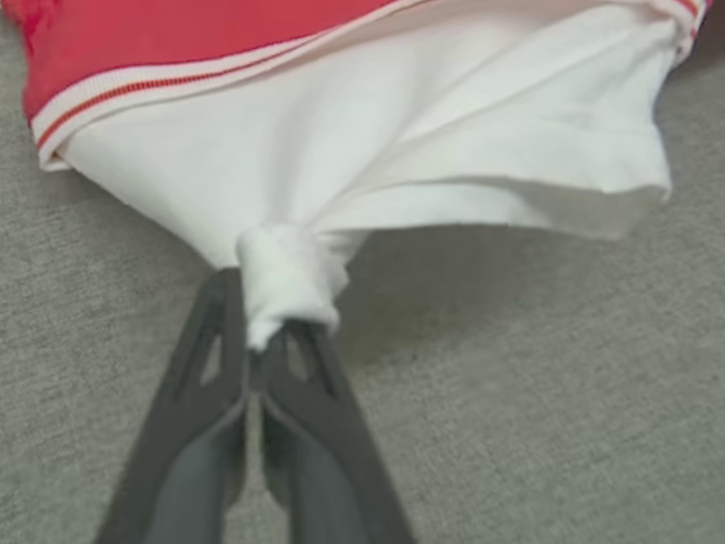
which nearer the spot at (103, 378) vs the spot at (465, 253): the spot at (103, 378)
which nearer the spot at (257, 188) vs the spot at (642, 382): the spot at (257, 188)
which nearer the spot at (27, 350) vs the spot at (661, 317): the spot at (27, 350)
the spot at (127, 259) distance from lens: 174 mm
